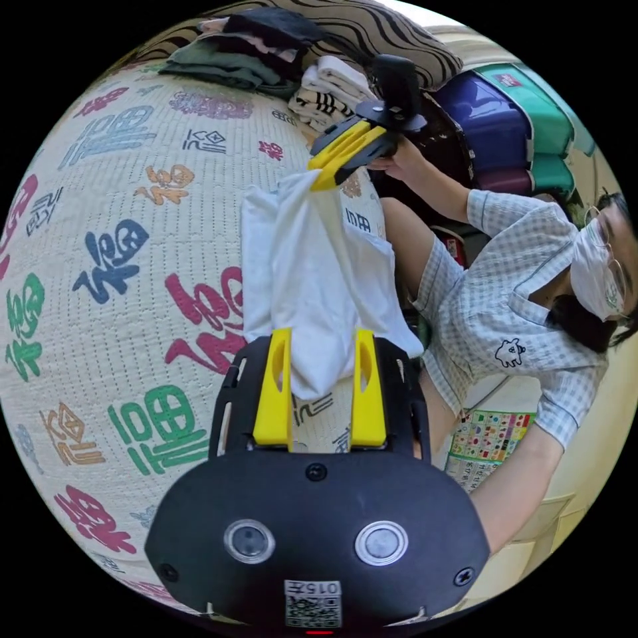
<question>What's the camera's distance to the spot at (272, 421) in meters?</question>
<answer>approximately 0.067 metres</answer>
<question>How far off is the spot at (243, 319) from the spot at (243, 276) in meters?</question>
<answer>approximately 0.054 metres</answer>
<question>Estimate the distance between the camera and the spot at (288, 293). Answer in meters.</question>
<answer>approximately 0.234 metres</answer>
<question>From this vantage point, how far off is the spot at (165, 320) in meters?</question>
<answer>approximately 0.154 metres</answer>
<question>Which is nearer to us in this shot, the spot at (243, 319) or the spot at (373, 411)?</question>
<answer>the spot at (373, 411)</answer>
<question>distance from camera to the spot at (259, 191) in meters?</question>
<answer>approximately 0.235 metres</answer>
